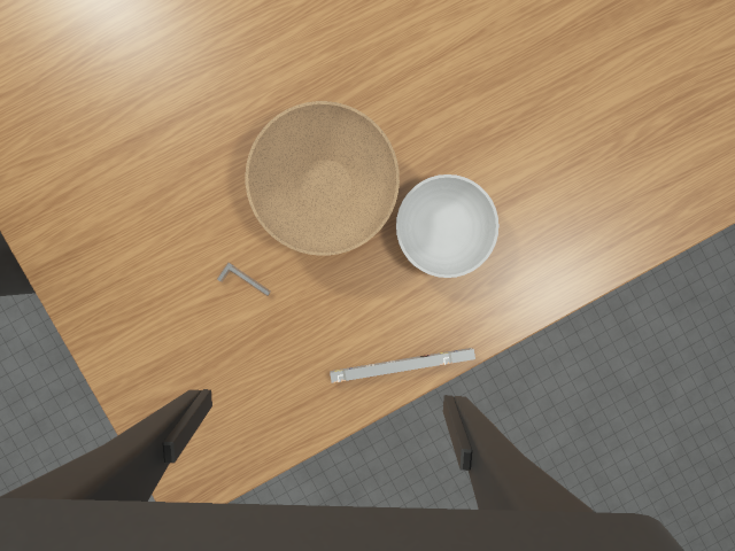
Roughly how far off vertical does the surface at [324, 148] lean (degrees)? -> 55
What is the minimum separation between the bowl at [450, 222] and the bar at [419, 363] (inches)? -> 3
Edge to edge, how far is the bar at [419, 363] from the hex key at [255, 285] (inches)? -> 4
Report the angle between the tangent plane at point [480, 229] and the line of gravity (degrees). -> 48
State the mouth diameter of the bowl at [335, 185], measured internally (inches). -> 6
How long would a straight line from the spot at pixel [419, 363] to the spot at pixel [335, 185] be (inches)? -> 8
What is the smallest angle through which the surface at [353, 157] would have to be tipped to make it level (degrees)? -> 36
